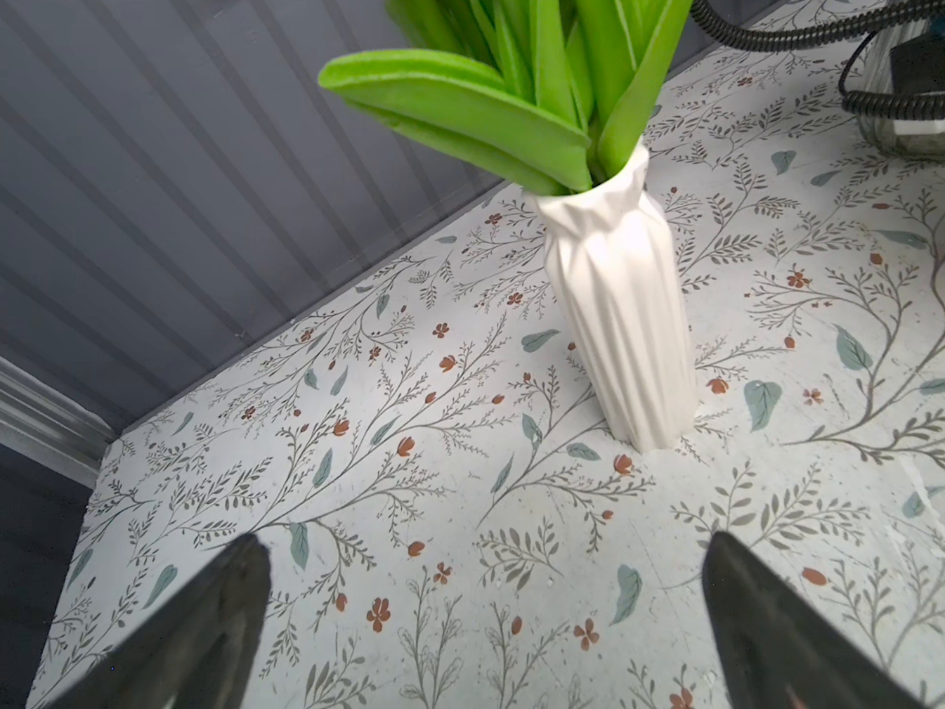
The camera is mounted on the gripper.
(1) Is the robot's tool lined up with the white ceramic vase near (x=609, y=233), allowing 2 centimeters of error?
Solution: no
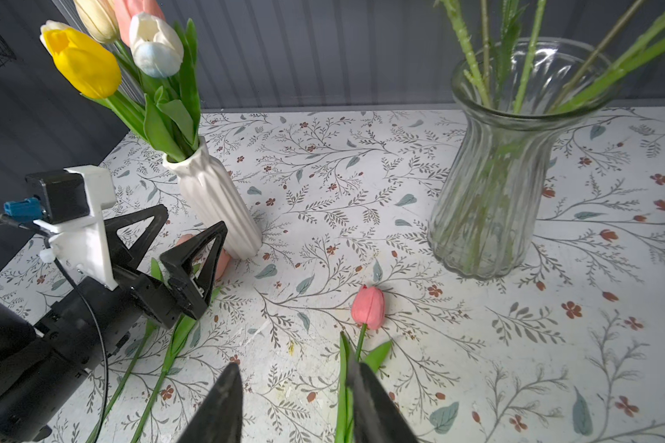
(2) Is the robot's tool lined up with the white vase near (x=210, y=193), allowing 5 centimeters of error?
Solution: no
